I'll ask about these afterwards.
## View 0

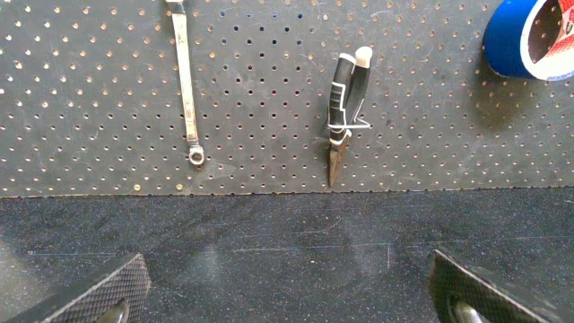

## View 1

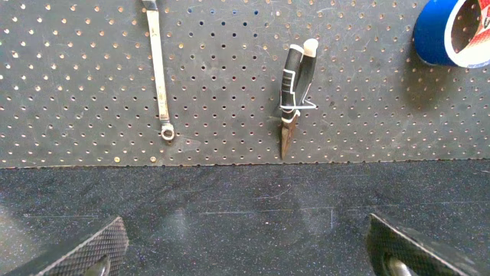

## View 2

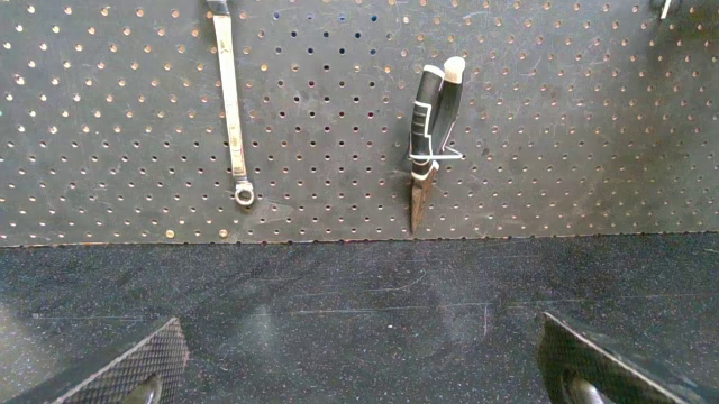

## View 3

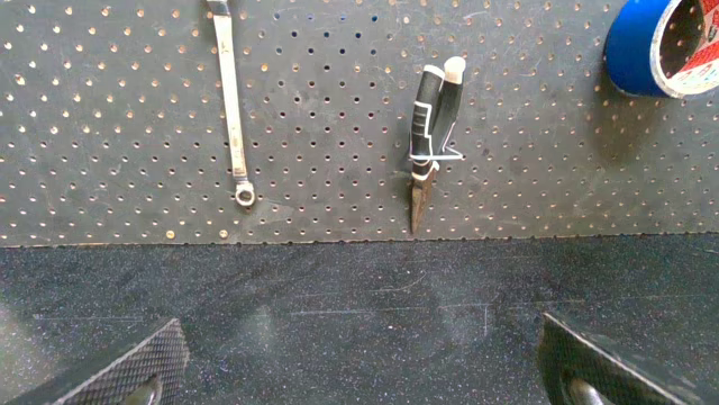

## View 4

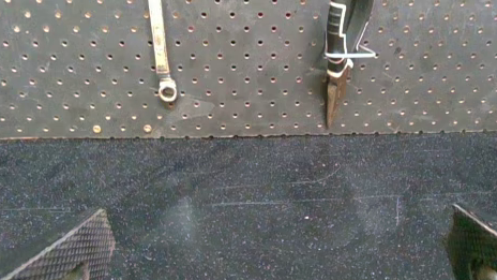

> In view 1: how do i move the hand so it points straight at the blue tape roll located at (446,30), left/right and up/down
right by 21.6 centimeters; up by 6.0 centimeters
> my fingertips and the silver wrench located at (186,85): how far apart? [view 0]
approx. 26.5 centimeters
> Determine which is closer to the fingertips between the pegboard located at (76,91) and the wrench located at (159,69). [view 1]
the wrench
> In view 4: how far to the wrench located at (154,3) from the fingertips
approx. 26.5 centimeters
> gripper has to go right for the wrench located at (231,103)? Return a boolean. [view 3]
false
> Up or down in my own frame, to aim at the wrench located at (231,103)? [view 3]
up
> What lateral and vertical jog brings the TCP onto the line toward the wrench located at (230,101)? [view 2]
left by 11.8 centimeters; up by 1.4 centimeters
